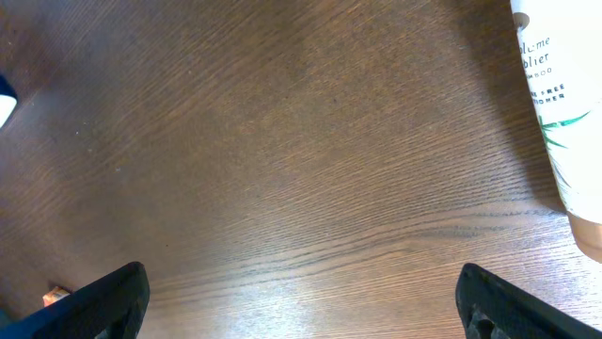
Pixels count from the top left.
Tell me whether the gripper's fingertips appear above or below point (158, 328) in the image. Above.
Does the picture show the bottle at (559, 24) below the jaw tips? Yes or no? No.
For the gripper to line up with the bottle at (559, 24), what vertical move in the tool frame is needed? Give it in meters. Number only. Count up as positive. +0.073
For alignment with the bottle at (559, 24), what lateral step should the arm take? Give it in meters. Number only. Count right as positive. +0.103
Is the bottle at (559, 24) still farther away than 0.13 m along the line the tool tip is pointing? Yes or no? No.
